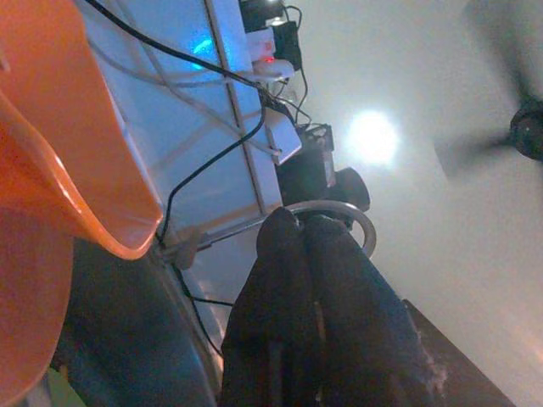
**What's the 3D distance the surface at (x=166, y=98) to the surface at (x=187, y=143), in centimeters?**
about 7.2 centimeters

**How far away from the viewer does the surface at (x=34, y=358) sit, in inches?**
about 5.7 inches

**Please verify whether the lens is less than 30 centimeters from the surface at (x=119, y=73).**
no

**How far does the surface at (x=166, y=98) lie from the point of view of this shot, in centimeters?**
about 47.1 centimeters

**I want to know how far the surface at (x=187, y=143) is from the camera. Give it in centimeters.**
about 51.2 centimeters

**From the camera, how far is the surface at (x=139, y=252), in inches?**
about 6.4 inches

